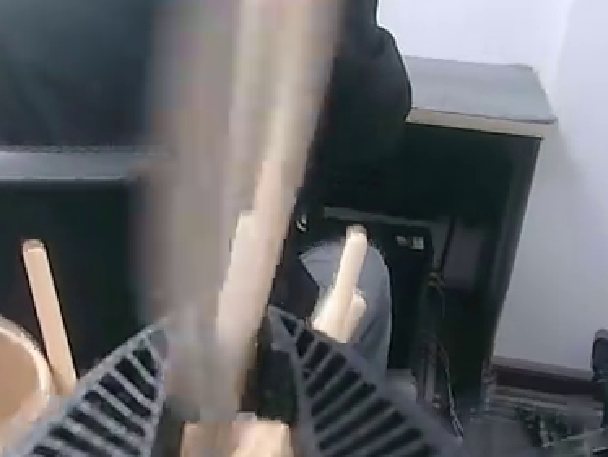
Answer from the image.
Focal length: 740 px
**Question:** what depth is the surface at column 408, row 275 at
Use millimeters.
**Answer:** About 1310 millimeters.

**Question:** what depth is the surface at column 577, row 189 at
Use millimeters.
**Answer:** About 1347 millimeters.

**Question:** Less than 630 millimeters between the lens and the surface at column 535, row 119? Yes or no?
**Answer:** No.

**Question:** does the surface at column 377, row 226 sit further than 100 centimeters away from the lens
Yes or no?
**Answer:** Yes.

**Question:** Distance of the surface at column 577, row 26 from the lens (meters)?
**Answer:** About 1.294 meters.

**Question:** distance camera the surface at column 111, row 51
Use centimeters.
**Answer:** About 66.5 centimeters.

